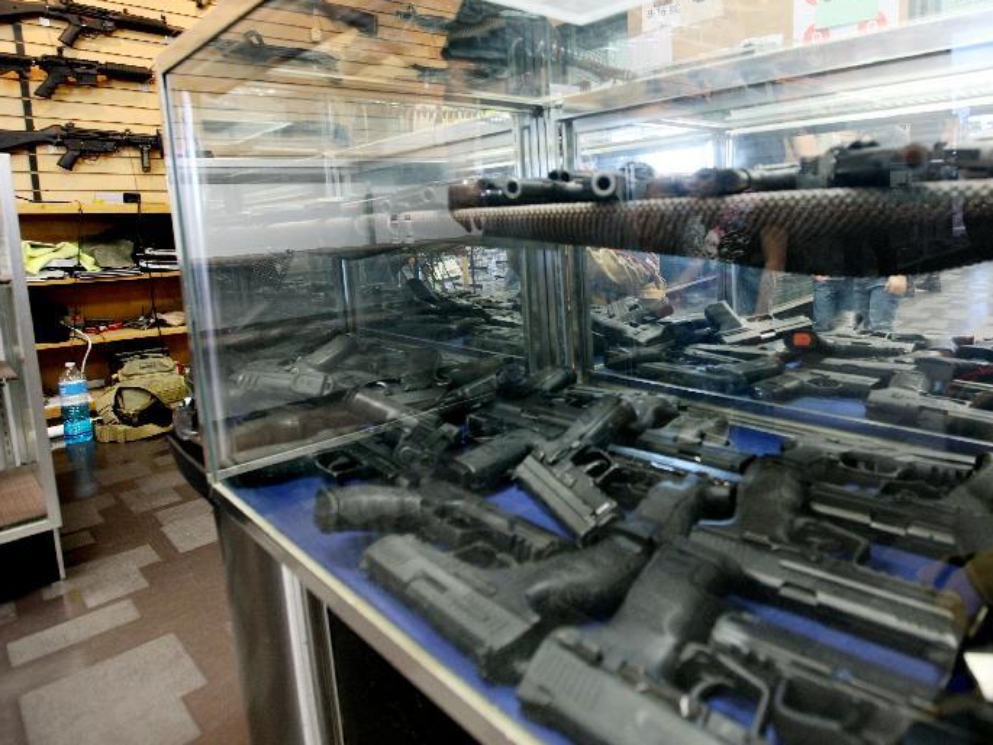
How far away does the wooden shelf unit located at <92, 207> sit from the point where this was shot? 3.92m.
